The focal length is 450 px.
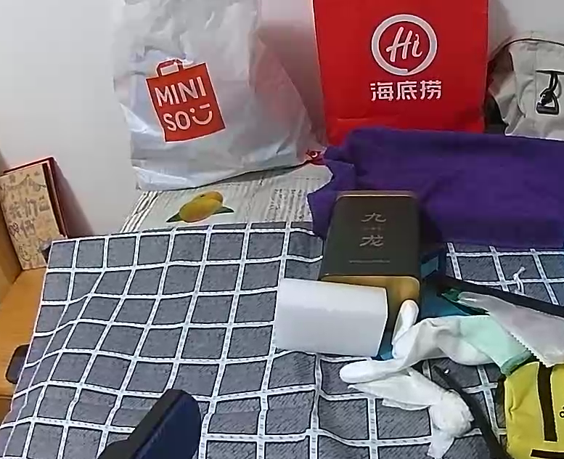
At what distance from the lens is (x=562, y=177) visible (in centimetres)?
49.0

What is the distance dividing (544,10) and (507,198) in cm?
38.0

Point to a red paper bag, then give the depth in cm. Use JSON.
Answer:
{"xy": [400, 46], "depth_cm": 53.6}

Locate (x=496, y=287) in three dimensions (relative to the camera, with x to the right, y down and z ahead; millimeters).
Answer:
(195, 52, 371)

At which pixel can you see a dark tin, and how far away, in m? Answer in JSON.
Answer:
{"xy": [371, 234], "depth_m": 0.362}

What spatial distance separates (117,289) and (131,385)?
0.135m

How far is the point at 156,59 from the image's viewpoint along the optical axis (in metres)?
0.496

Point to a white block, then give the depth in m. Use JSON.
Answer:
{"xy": [331, 318], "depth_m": 0.319}

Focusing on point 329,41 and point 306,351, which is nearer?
point 306,351

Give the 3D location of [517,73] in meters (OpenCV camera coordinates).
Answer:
(0.323, -0.232, 0.546)

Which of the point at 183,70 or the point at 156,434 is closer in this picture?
the point at 156,434

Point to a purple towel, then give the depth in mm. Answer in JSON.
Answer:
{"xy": [469, 184], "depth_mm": 512}

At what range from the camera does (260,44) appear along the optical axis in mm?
519

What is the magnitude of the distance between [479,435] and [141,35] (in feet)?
1.720

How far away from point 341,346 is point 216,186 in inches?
13.61

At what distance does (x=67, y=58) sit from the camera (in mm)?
710

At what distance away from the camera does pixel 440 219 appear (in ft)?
1.375

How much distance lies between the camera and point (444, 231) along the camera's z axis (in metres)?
0.423

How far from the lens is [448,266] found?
0.402 meters

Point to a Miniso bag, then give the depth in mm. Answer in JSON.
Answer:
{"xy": [193, 60], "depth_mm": 491}

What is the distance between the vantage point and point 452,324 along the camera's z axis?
0.947ft

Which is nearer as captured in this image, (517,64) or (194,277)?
(194,277)
